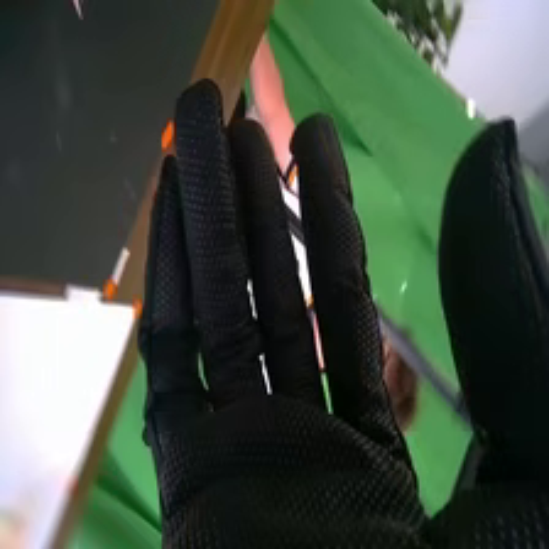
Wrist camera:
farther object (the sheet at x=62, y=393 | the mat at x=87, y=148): the sheet
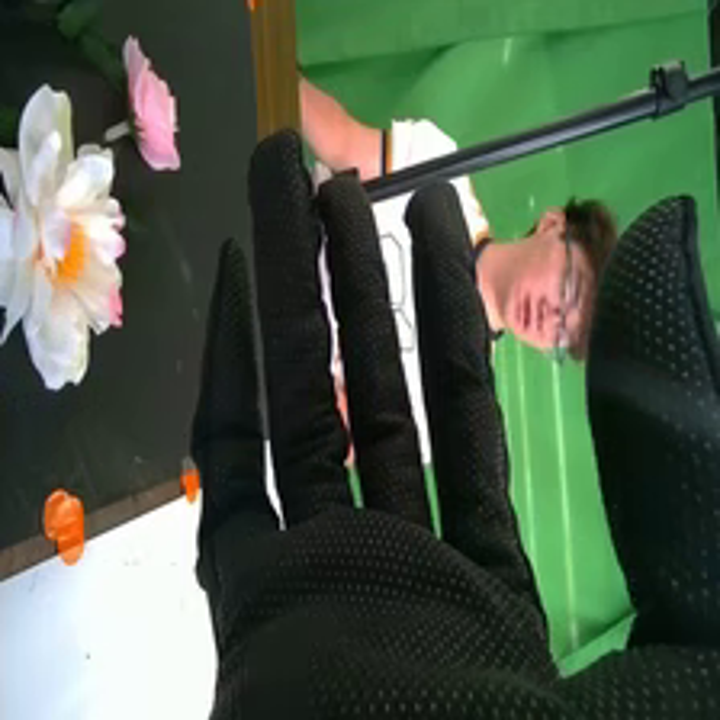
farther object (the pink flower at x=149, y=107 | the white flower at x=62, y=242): the pink flower
